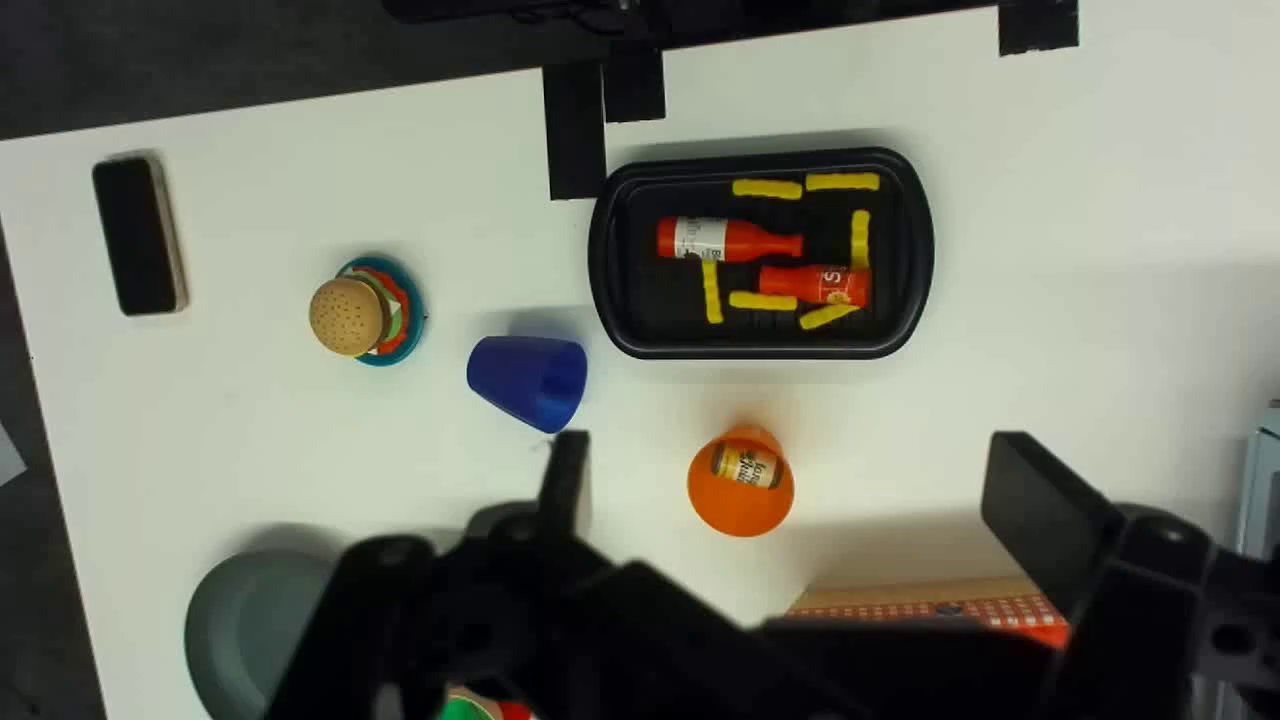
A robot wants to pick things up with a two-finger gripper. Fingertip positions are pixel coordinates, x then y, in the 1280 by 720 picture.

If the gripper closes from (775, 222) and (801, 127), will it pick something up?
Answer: Yes

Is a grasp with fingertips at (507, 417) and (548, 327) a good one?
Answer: Yes

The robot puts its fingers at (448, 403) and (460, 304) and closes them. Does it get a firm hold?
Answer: No

